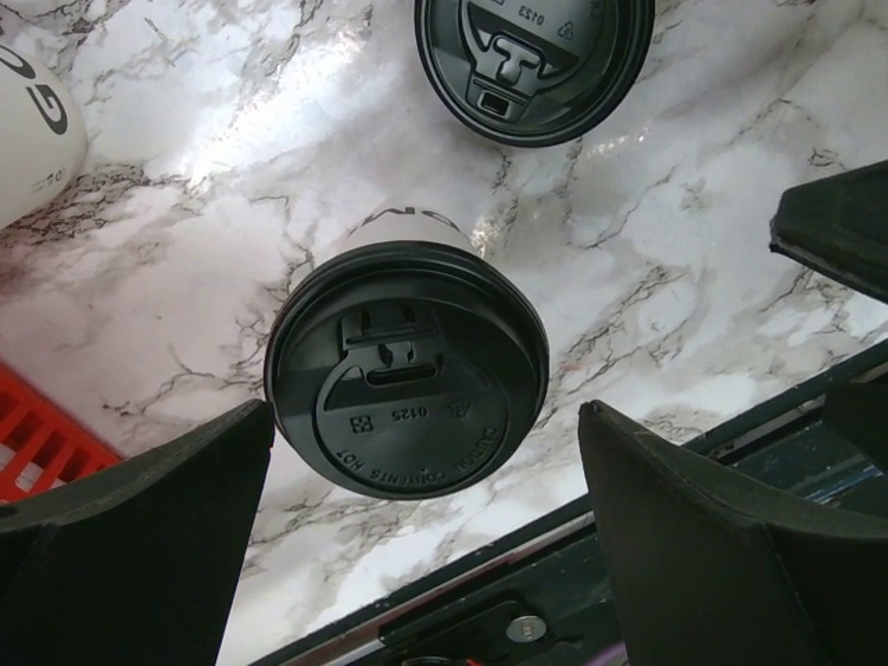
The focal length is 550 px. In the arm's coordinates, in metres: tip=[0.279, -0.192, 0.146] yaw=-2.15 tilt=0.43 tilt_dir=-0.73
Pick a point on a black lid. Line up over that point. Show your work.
Black lid: at (532, 72)
Going straight down, the gripper lands at: (423, 386)
Error right in the image ≈ 0.050 m
Error up in the image ≈ 0.084 m
Image right, in the arm's axes = (cos(yaw), sin(yaw)) = (cos(-2.15), sin(-2.15)) = (-0.547, -0.837)
Image up, in the arm's axes = (-sin(yaw), cos(yaw)) = (0.837, -0.547)
Move = error right × image right + error up × image up = 0.050 × (-0.547, -0.837) + 0.084 × (0.837, -0.547) = (0.043, -0.088) m
Goal = tip + move = (0.279, -0.192) + (0.043, -0.088) = (0.322, -0.280) m
Distance to move = √(0.043² + (-0.088)²) = 0.098 m
Already lined up (within 0.02 m)? 0.098 ≥ 0.02, so no
